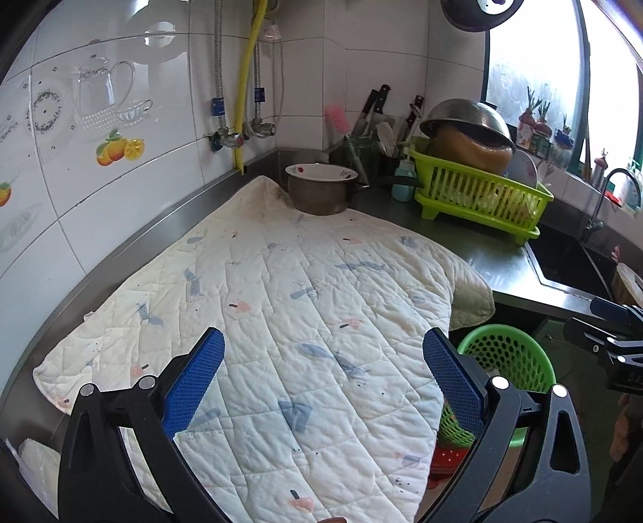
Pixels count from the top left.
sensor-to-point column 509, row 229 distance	52.0 centimetres.
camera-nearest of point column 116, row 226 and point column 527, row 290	Point column 116, row 226.
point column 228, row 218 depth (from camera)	55.1 centimetres.
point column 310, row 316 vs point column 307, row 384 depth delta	8.4 centimetres.
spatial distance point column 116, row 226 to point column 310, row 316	36.5 centimetres.
